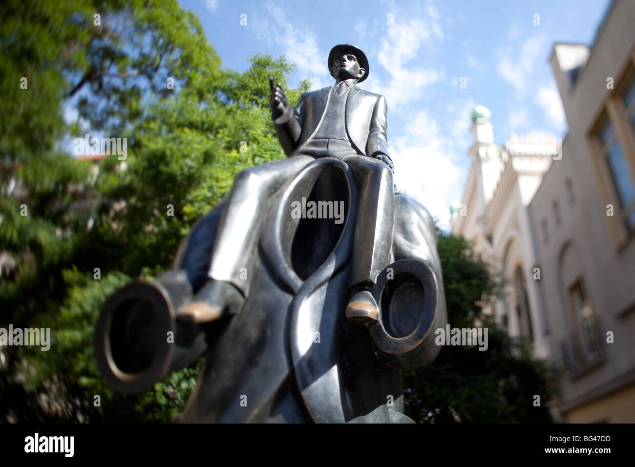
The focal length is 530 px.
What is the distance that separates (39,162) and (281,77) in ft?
20.5

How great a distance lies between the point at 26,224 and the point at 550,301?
20.0 meters

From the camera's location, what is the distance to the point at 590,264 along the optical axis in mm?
17859

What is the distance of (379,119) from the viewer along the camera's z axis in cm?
454

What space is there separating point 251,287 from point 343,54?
2.61 metres

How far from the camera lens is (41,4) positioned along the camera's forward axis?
1093 centimetres

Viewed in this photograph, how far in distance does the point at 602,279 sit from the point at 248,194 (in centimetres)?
1649

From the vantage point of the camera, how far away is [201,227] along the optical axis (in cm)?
342

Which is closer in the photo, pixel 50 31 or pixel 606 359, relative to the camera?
pixel 50 31

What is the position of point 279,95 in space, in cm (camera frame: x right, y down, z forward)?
(-29, -107, 413)

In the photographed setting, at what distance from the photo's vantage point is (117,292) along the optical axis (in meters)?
2.61

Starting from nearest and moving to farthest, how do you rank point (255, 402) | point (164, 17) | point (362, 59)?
point (255, 402) < point (362, 59) < point (164, 17)

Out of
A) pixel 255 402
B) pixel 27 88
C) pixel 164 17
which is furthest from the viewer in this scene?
pixel 164 17

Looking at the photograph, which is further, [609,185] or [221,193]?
[609,185]

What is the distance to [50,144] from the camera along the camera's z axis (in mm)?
11070

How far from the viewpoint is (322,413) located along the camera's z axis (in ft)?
9.59

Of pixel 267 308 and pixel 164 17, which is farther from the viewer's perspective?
pixel 164 17

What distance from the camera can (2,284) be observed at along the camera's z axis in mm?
10914

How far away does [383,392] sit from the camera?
3.35 metres

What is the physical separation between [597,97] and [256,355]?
16656 mm

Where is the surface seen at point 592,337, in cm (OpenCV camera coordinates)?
(913, 345, 1762)

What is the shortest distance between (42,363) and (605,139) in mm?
16521

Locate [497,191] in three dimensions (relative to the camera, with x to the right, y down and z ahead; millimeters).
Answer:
(10809, -2515, 31953)
